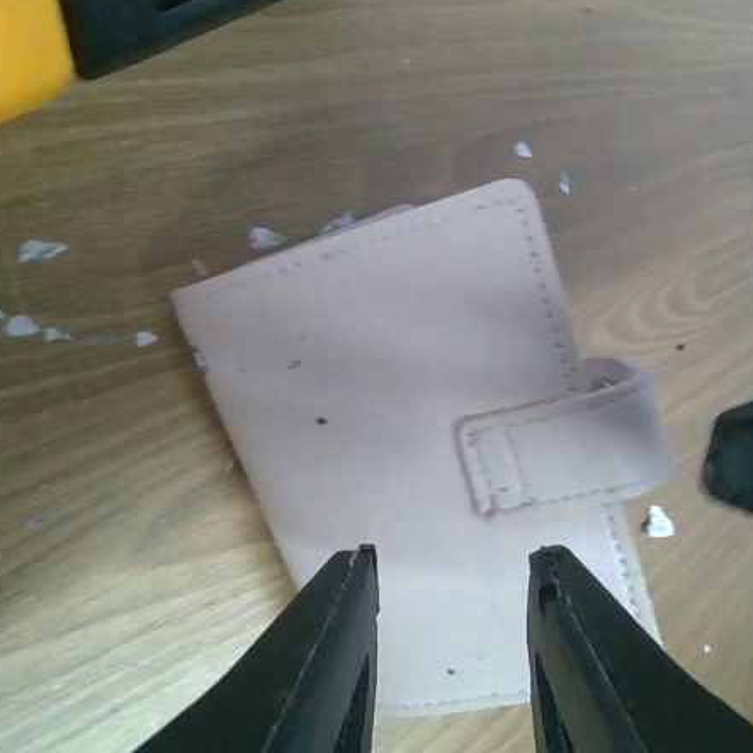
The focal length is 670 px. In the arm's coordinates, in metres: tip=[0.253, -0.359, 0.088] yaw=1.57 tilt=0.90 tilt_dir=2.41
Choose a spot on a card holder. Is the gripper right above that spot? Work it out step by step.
Card holder: pixel (410, 403)
Where the gripper would land: (238, 549)
Error right in the picture ≈ 0.015 m
Error up in the picture ≈ 0.031 m
Picture right, in the arm's axes = (cos(yaw), sin(yaw)) = (cos(1.57), sin(1.57)) = (0.001, 1.000)
Picture up, in the arm's axes = (-sin(yaw), cos(yaw)) = (-1.000, 0.001)
Move = error right × picture right + error up × picture up = 0.015 × (0.001, 1.000) + 0.031 × (-1.000, 0.001) = (-0.031, 0.015) m
Goal = tip + move = (0.253, -0.359) + (-0.031, 0.015) = (0.222, -0.344) m
Length of the move = √((-0.031)² + 0.015²) = 0.034 m
Lined up (within 0.02 m)? 0.034 ≥ 0.02, so no
